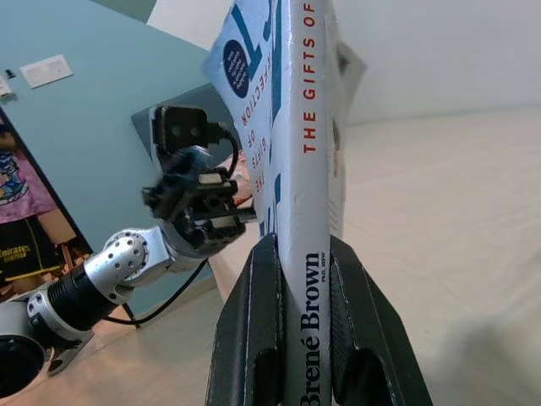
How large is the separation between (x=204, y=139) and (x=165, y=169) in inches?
2.10

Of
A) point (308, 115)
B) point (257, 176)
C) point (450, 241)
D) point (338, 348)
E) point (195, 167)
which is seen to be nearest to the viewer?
point (338, 348)

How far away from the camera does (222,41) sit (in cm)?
20.1

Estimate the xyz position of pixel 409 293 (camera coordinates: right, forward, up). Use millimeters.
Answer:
(181, 443, -123)

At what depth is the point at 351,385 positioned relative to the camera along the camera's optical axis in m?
0.07

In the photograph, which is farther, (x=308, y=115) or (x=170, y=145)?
(x=170, y=145)

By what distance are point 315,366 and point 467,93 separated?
3.461 feet

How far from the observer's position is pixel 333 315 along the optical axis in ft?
0.25

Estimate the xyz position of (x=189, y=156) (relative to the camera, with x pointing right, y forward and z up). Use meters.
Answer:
(-0.069, 0.296, 0.036)

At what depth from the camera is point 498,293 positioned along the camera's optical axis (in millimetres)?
373

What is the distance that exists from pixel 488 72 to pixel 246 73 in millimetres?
924

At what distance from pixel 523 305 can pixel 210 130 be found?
0.35 meters

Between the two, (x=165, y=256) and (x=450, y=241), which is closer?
(x=165, y=256)

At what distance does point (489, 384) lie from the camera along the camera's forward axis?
0.29 meters

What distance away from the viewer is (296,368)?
7.4 centimetres

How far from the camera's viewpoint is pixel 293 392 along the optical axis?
7.3 cm

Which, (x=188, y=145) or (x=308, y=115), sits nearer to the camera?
(x=308, y=115)

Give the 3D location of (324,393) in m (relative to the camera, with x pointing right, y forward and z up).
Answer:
(0.012, 0.073, -0.042)

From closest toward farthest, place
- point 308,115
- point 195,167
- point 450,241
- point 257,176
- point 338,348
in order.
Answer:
point 338,348, point 308,115, point 257,176, point 195,167, point 450,241

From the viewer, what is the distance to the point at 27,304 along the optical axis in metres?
0.34

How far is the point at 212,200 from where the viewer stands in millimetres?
293

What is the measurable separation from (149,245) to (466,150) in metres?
0.79

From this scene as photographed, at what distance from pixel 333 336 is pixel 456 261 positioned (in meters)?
0.45
